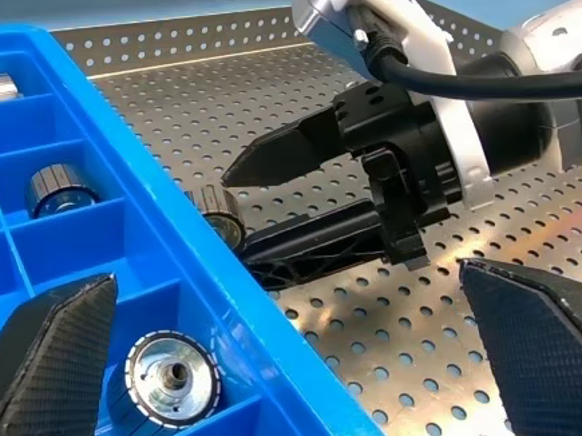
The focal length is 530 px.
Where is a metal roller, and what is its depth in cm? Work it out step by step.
Position in the image: (165, 388)
Edge pixels: (110, 409), (211, 358)
Apparent size = √((211 − 110)² + (409 − 358)²) = 113 px
Physical size ≈ 4.0 cm
Depth = focal length × physical size ÷ apparent size = 530 × 4.0 ÷ 113 = 18.8 cm
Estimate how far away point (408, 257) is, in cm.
22.3
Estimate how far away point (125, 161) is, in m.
0.22
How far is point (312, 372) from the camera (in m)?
0.15
